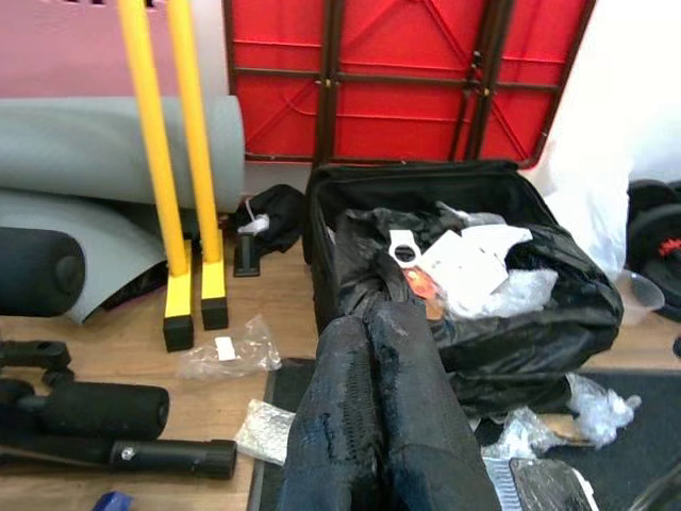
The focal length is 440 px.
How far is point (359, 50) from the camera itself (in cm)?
102.9

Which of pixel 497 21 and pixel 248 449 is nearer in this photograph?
pixel 248 449

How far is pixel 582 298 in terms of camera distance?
76.8 cm

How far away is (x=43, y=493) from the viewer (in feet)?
2.088

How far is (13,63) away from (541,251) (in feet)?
3.901

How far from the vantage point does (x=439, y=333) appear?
67.5cm

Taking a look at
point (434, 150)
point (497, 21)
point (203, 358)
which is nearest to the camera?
point (203, 358)

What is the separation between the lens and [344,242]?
0.761 metres

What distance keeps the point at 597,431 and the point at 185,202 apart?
2.970 ft

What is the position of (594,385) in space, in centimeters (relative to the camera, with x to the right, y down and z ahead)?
(46.1, 24.5, 80.2)

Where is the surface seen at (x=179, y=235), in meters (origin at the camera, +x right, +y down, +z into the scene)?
(-0.359, -0.040, 0.922)

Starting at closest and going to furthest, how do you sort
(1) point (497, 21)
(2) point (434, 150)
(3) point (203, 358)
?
(3) point (203, 358)
(1) point (497, 21)
(2) point (434, 150)

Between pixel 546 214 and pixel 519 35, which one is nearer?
pixel 546 214

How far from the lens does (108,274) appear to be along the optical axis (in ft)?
2.819

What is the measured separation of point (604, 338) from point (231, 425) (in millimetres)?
655

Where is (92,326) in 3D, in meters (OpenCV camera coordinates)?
(-0.539, 0.152, 0.906)

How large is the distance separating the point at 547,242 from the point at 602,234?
41.6 centimetres

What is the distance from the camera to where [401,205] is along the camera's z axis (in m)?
0.942

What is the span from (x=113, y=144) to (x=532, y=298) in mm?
832

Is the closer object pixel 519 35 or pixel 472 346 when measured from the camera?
pixel 472 346

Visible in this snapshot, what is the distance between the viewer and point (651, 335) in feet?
3.289

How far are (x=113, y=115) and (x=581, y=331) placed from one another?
3.130 ft

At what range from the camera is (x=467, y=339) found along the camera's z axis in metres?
0.673
